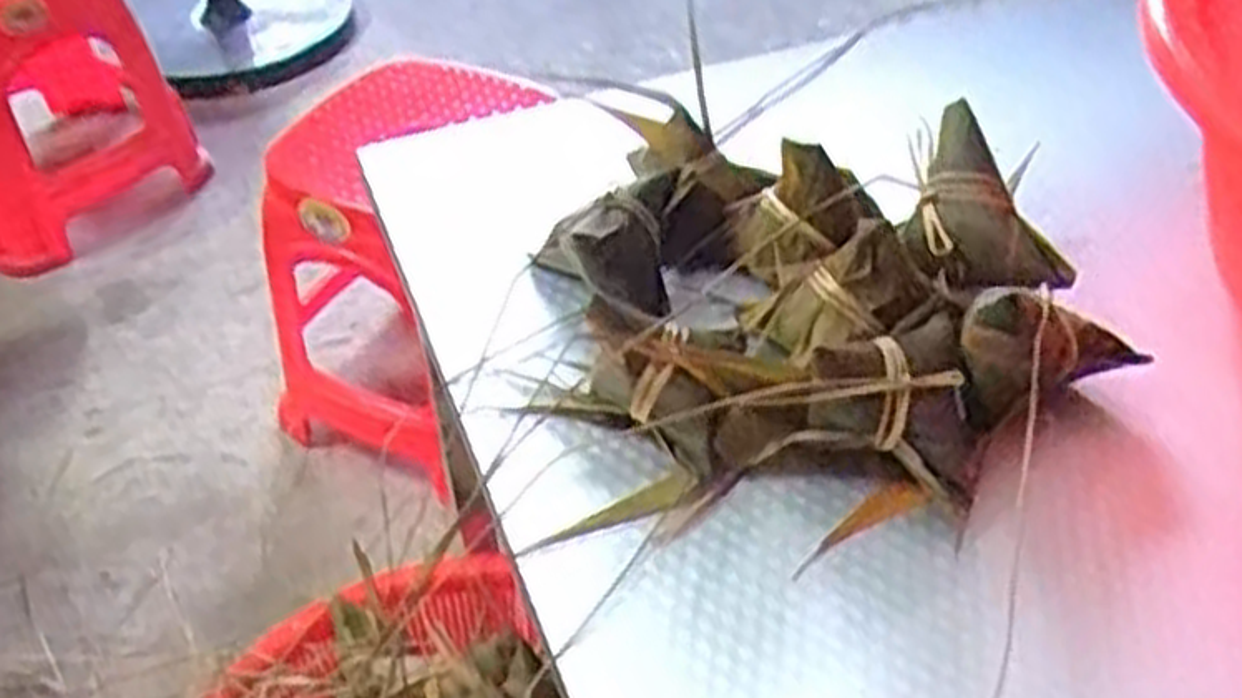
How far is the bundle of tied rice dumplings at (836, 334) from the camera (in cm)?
67.5
